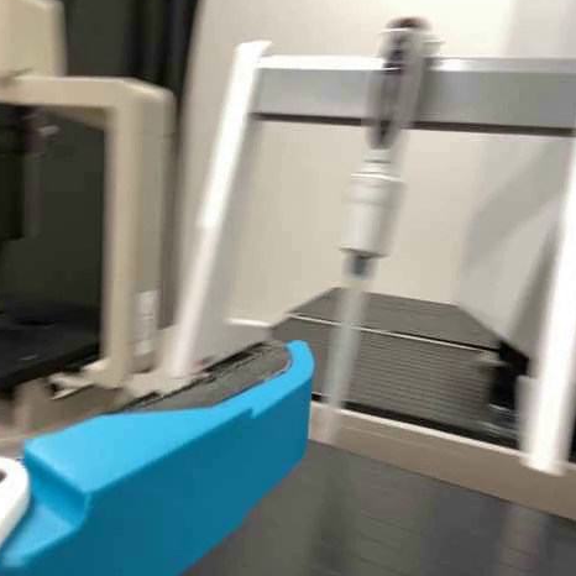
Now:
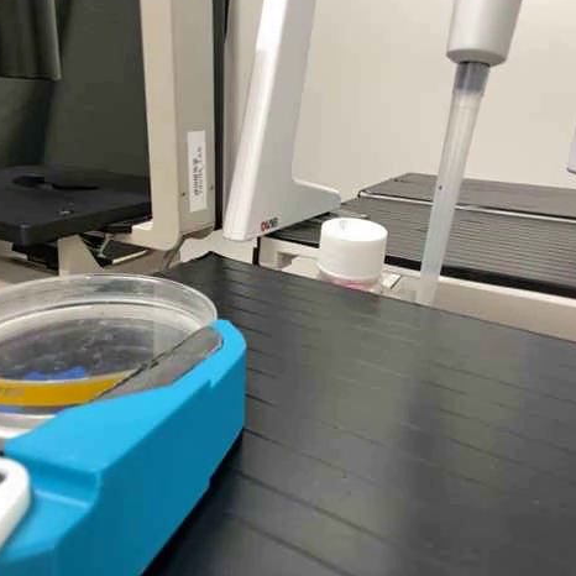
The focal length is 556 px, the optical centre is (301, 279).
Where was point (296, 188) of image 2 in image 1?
[229, 328]
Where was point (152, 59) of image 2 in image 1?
[114, 239]
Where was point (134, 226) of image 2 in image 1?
[86, 366]
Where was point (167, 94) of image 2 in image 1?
[124, 265]
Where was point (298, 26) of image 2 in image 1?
[233, 207]
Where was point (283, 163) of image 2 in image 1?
[219, 312]
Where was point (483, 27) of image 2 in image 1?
[364, 234]
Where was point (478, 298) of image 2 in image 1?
[376, 428]
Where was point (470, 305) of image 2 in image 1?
[369, 434]
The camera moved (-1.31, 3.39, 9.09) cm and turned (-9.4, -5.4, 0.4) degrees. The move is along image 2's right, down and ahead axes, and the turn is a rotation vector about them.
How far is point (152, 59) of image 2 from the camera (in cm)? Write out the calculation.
Same point in image 1: (114, 239)
Lens distortion: small
With the camera's turn undone = (114, 239) rotated by (9.4, 5.4, -0.4) degrees = (166, 149)
Shift in y = 149 - 59 = 90 px
Pixels from centre = 149 - 279 = -130 px
Depth = (focal length × move down - pixels from centre × move ahead) / shift = (556 × 3.39 - (-130) × 9.09) / 90 = (1884.84 - (-1181.7)) / 90 = 3066.54 / 90 = 34.1 cm
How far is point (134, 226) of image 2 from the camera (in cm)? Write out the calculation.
Same point in image 1: (86, 366)
Lens distortion: small
With the camera's turn undone = (86, 366) rotated by (9.4, 5.4, -0.4) degrees = (147, 274)
Shift in y = 274 - 226 = 48 px
Pixels from centre = 274 - 279 = -5 px
Depth = (focal length × move down - pixels from centre × move ahead) / shift = (556 × 3.39 - (-5) × 9.09) / 48 = (1884.84 - (-45.45)) / 48 = 1930.29 / 48 = 40.2 cm
